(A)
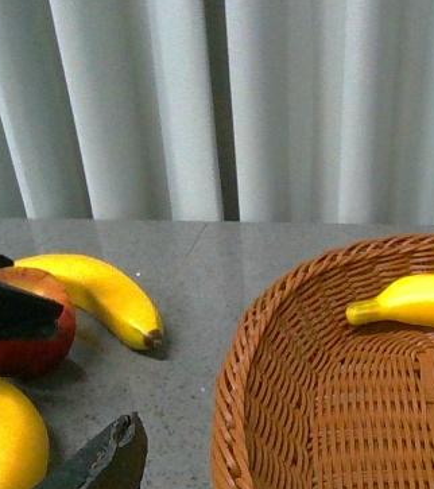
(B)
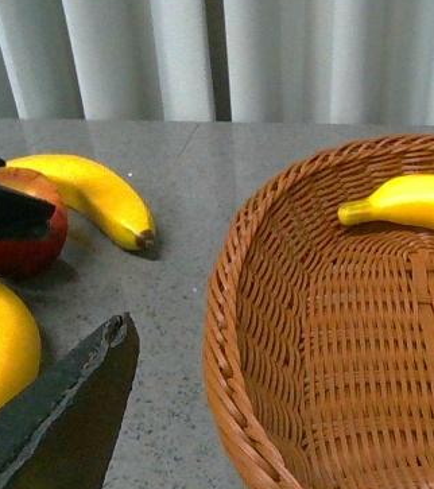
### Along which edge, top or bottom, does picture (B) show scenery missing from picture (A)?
bottom

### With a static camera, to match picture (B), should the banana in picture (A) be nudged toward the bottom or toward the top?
toward the top

